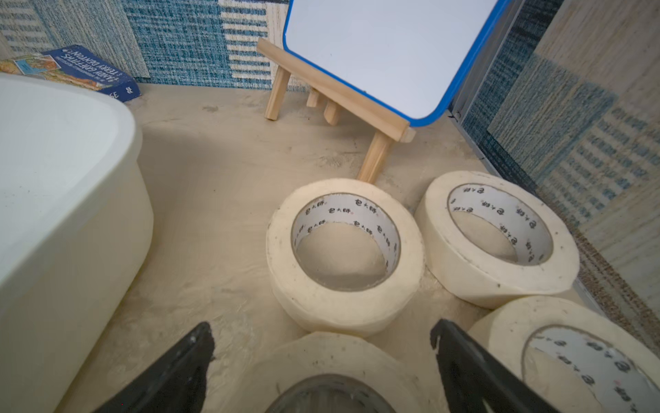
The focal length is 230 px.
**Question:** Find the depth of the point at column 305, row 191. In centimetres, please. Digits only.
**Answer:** 19.6

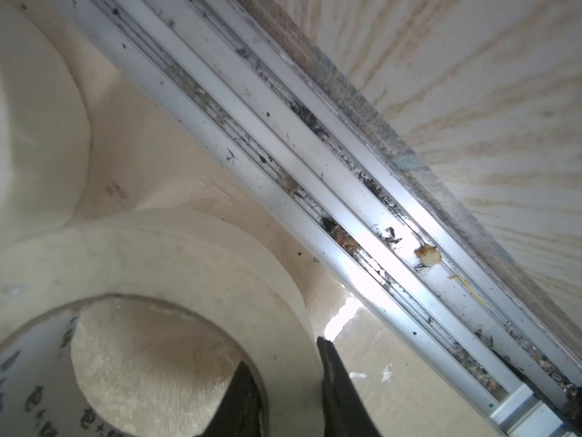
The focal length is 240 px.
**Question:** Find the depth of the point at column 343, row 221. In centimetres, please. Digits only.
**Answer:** 14.4

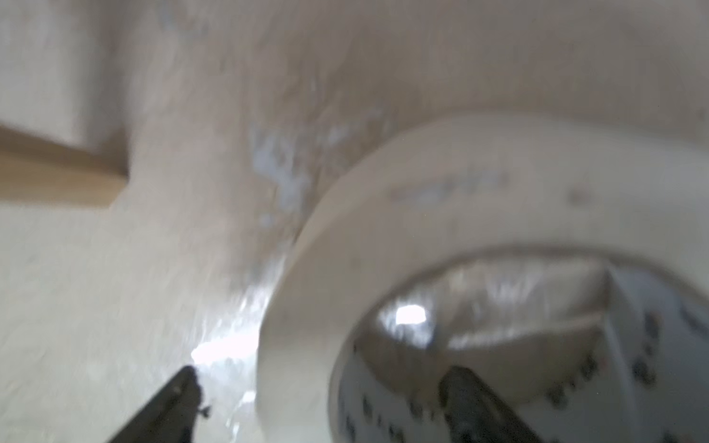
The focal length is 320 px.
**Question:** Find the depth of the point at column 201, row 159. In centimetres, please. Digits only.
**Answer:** 9.8

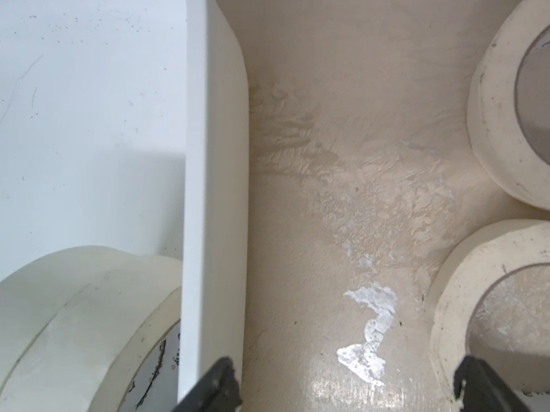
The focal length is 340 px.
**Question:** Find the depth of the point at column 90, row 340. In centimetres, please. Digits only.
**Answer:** 15.2

